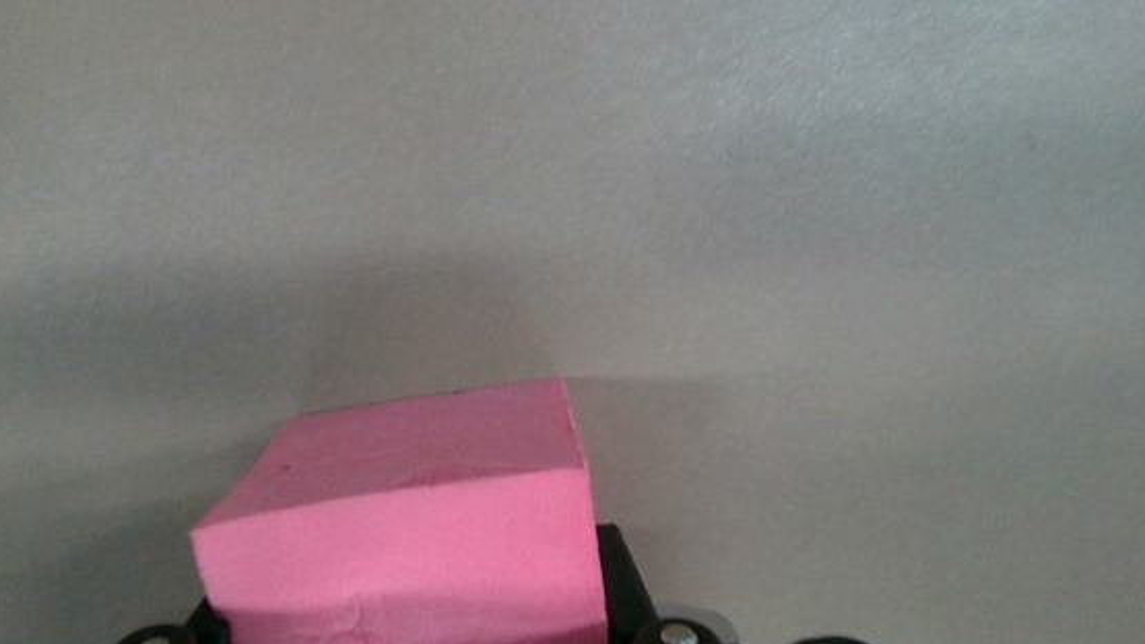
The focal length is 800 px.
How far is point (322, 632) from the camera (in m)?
0.115
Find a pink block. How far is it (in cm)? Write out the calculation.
Location: (399, 564)
Edges: (227, 617), (596, 562)
Size in pixels = √((596 - 227)² + (617 - 562)²) = 373 px
Actual size ≈ 5.7 cm
Distance from the camera = focal length × actual size / size in pixels = 800 × 5.7 / 373 = 12.2 cm
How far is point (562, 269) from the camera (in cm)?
16.8
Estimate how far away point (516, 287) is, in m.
0.169
